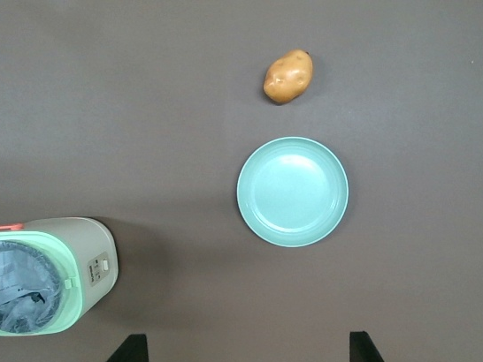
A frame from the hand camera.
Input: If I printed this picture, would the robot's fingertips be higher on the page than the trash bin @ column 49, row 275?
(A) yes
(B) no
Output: (B)
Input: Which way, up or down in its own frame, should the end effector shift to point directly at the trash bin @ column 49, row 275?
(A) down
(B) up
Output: (A)
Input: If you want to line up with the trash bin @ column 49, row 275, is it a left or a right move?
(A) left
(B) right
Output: (A)
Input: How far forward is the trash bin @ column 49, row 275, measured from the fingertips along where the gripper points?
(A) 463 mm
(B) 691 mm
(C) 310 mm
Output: (C)
